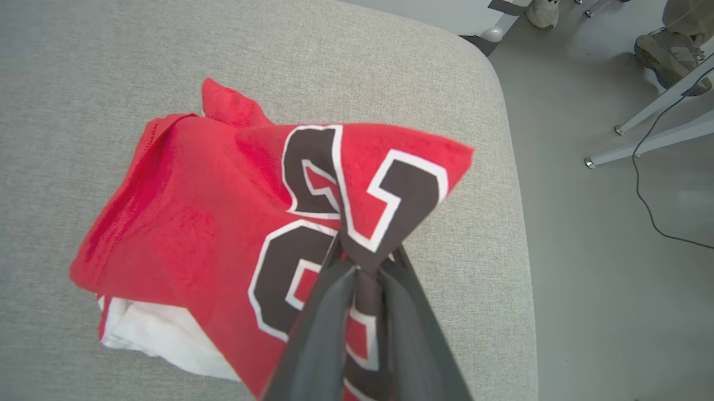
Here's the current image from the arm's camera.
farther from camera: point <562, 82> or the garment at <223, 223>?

My answer is point <562, 82>.

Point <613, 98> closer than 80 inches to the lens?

Yes.

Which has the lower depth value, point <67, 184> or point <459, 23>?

Pretty sure it's point <67, 184>.

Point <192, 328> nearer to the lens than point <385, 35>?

Yes.

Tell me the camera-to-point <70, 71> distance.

Its depth is about 8 inches.

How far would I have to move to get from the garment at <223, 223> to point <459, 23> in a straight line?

About 24 inches.

